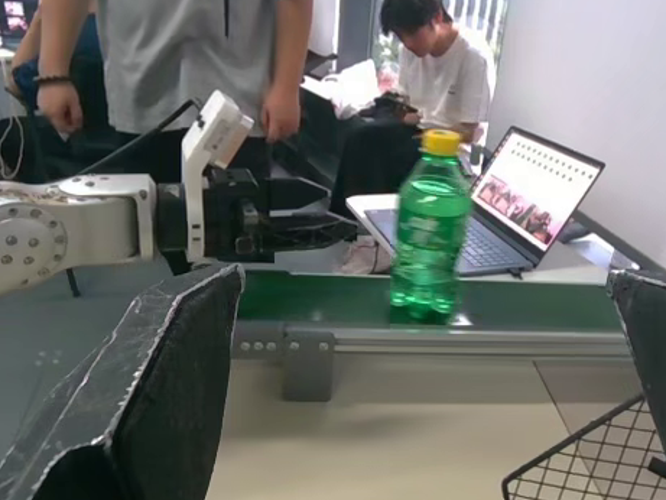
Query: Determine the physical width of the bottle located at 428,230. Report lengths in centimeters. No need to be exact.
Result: About 6 cm
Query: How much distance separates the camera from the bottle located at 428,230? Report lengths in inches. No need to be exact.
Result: About 18 in
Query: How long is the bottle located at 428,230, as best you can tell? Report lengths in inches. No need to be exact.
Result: About 7 in
